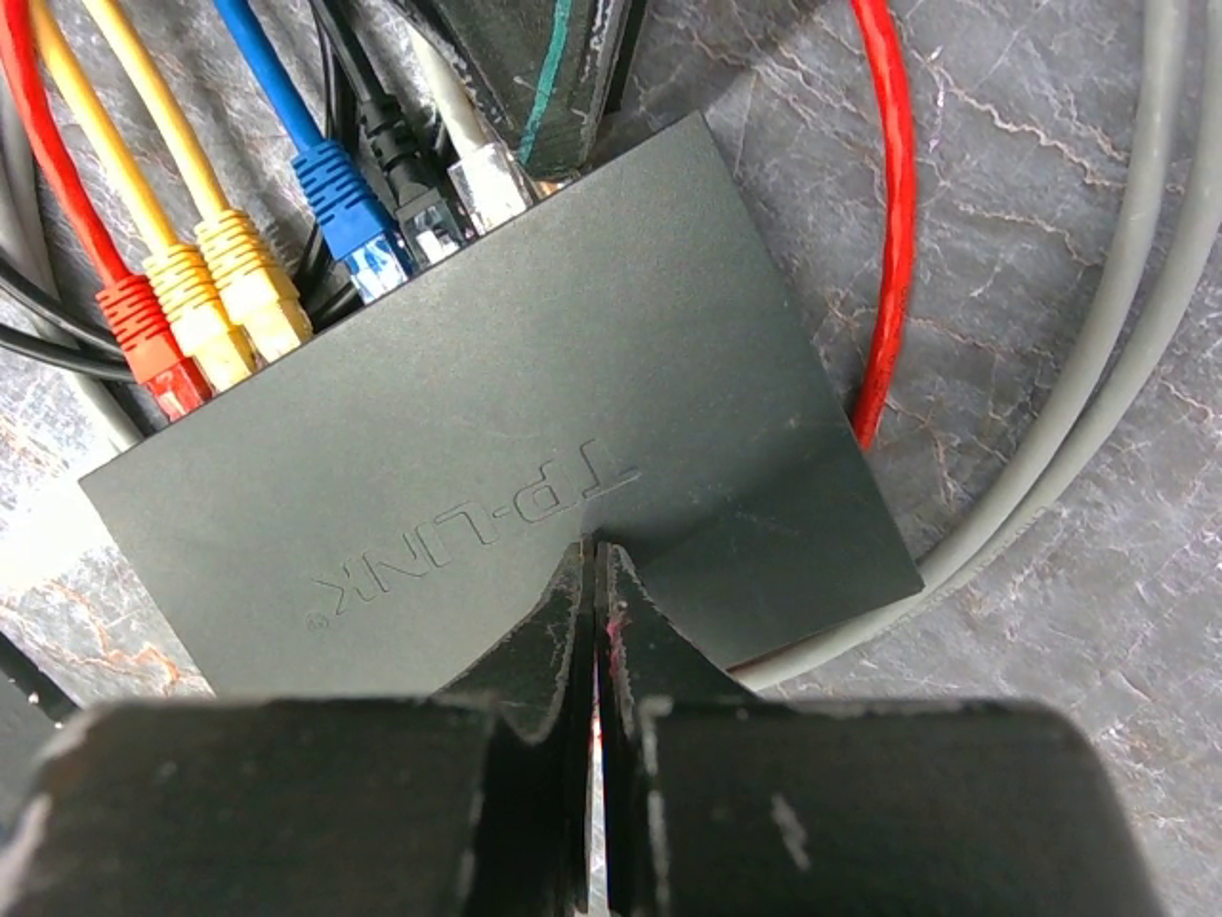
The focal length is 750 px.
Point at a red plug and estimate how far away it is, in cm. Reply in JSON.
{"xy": [172, 377], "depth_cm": 16.8}
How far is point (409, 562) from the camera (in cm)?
16.2
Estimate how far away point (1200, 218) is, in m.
0.138
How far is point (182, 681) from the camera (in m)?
0.226
